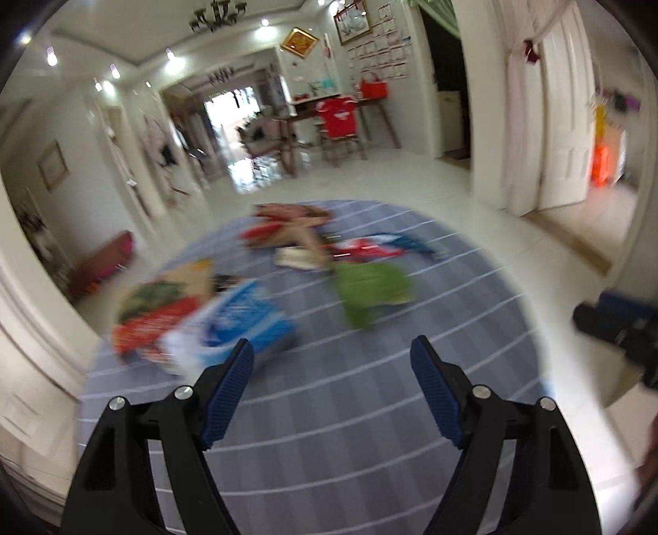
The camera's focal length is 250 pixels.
Where in the image can you see the grey striped cloth?
=> (329, 412)
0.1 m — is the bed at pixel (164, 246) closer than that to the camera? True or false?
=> not visible
